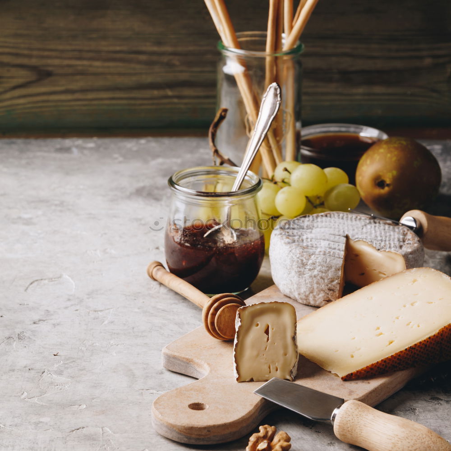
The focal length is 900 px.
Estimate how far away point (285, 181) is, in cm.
71.2
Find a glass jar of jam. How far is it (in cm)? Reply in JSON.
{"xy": [214, 229], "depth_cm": 62.1}
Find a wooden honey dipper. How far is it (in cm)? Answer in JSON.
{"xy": [209, 306], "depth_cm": 56.6}
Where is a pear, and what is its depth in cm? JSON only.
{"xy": [398, 176], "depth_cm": 73.7}
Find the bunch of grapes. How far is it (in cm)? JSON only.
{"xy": [306, 191], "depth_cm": 69.5}
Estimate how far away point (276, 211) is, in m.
0.703
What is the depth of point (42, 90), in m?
1.001
